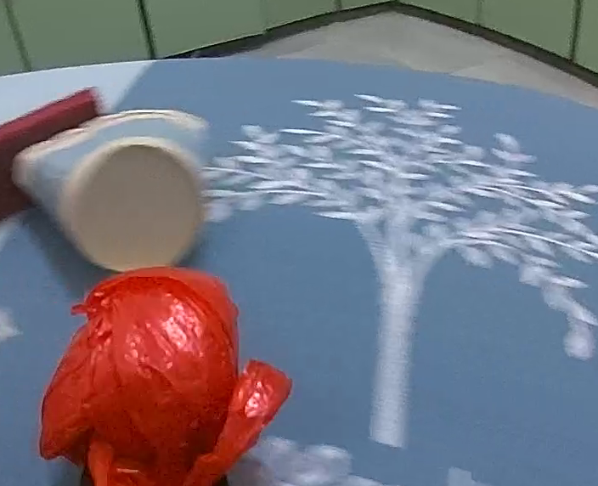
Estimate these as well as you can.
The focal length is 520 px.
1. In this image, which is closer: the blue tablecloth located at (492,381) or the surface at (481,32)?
blue tablecloth located at (492,381)
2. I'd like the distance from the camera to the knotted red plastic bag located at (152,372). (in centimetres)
9.5
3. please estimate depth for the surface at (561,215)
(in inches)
8.8
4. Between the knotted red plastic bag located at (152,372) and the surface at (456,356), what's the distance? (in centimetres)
10.6
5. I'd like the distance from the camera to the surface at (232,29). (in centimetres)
184.0
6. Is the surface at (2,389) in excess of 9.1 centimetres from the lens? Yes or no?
Yes.
